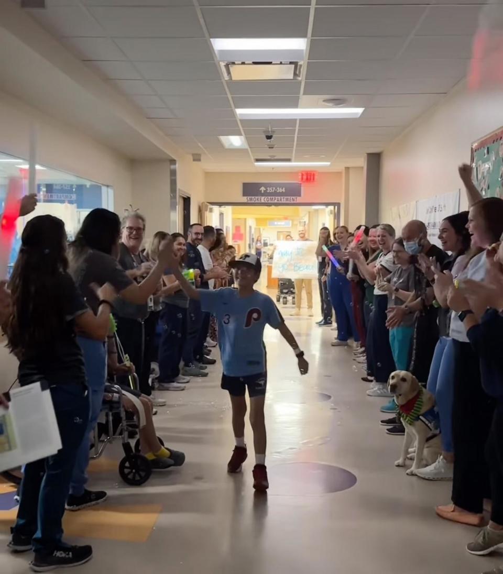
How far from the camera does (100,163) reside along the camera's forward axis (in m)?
8.21

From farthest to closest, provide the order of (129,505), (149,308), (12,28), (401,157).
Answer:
(401,157) → (149,308) → (12,28) → (129,505)

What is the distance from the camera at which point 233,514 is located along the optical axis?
303 centimetres

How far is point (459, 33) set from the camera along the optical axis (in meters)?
4.47

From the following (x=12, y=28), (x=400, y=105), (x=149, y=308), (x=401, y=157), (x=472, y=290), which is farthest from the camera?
(x=401, y=157)

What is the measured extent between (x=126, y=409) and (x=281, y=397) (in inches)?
87.5

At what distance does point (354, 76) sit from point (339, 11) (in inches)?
66.6

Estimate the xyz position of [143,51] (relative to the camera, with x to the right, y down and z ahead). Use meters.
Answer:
(-0.94, -2.06, 4.88)

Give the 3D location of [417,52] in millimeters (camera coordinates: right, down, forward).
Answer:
(1469, -2077, 4945)

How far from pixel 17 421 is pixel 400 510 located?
206 cm

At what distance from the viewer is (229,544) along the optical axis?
8.91ft

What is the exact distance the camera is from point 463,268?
3225mm

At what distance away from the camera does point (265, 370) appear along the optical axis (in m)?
3.37

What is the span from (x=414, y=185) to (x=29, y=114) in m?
5.06

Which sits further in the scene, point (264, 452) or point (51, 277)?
point (264, 452)

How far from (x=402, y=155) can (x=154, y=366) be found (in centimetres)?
525

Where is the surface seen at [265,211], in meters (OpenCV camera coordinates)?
(0.71, -3.76, 27.70)

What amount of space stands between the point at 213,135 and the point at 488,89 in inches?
190

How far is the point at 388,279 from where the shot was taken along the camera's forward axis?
4863 millimetres

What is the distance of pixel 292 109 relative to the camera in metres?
7.21

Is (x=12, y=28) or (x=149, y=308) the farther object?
(x=149, y=308)

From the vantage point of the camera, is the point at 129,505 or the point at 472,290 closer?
the point at 472,290

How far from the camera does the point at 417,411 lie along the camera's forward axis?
3523 millimetres
